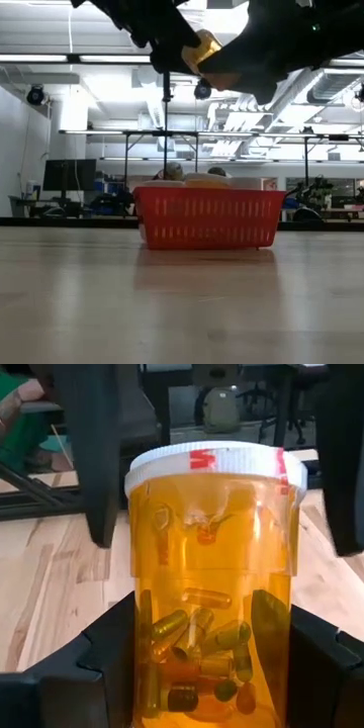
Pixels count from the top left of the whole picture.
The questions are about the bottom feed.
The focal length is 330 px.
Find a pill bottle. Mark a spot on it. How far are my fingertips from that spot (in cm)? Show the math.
Where the fingertips would meet: pixel (206, 602), depth ≈ 10.9 cm
Pill bottle: pixel (209, 587), depth ≈ 7.3 cm
Ahead = object depth - fingertip depth = 7.3 - 10.9 = -3.6 cm
Right of the fingertips ≈ -0.3 cm
Down from the fingertips ≈ -1.0 cm
Total distance = √(ahead² + right² + down²) = √((-3.6)² + (-0.3)² + (-1.0)²) = 3.7 cm
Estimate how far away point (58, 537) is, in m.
0.512
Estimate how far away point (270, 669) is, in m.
0.075
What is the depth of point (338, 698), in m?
0.060
